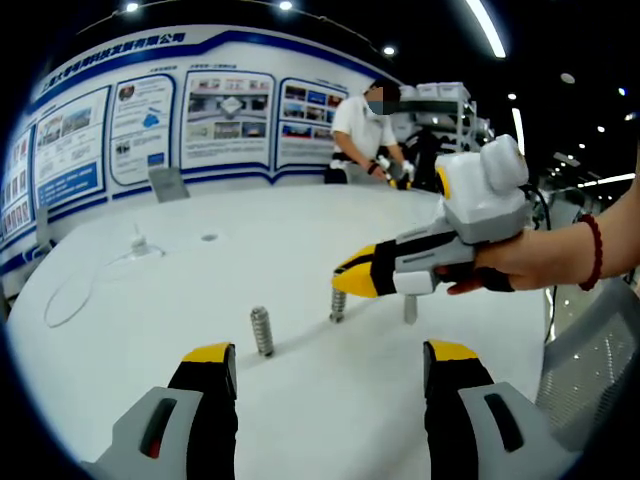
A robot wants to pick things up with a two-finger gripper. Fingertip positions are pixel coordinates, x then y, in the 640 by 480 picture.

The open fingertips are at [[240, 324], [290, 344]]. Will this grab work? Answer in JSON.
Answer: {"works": true}

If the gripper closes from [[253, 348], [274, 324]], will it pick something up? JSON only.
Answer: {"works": true}

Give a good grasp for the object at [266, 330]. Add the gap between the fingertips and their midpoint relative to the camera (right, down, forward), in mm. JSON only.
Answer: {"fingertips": [[242, 337], [283, 332]], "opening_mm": 38, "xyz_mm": [-57, 81, 174]}

